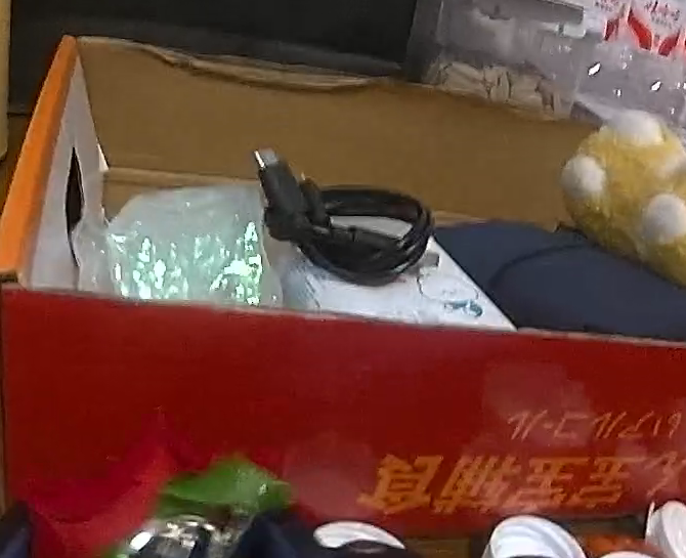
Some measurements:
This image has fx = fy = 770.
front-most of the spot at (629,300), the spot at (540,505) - the spot at (540,505)
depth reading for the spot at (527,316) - 26 centimetres
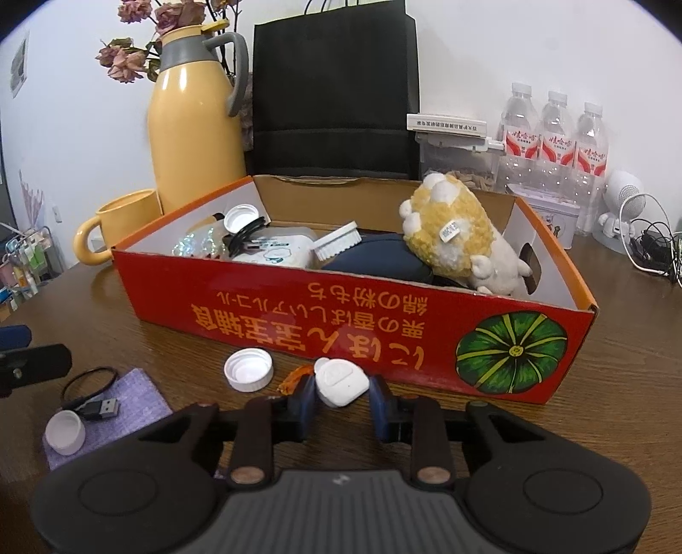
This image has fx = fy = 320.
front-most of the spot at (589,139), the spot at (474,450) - the spot at (474,450)
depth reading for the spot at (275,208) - 39 centimetres
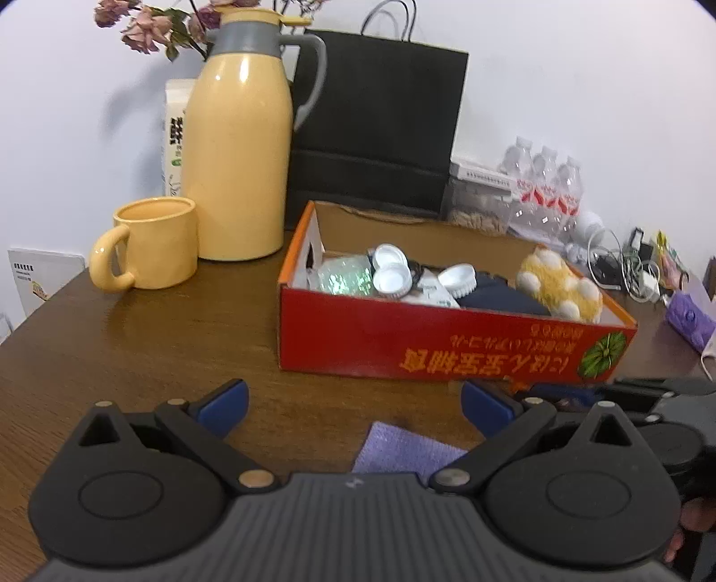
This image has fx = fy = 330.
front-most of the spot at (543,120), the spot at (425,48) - the spot at (425,48)
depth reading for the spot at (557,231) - 58 centimetres
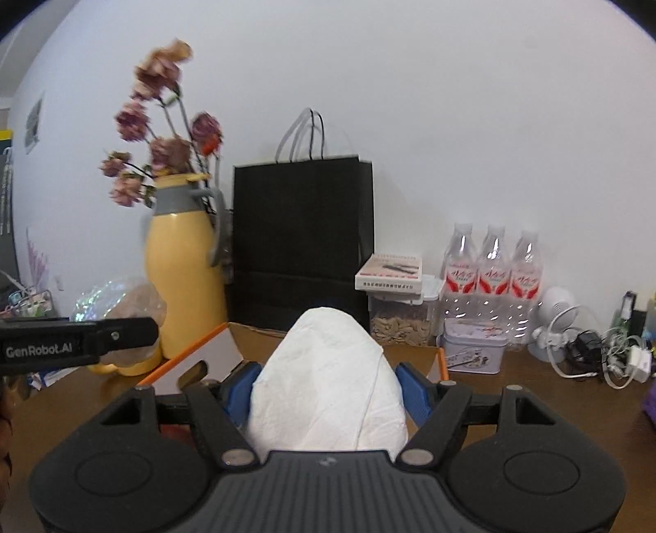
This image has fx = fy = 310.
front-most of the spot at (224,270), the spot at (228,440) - the spot at (228,440)
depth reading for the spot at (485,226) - 50 centimetres
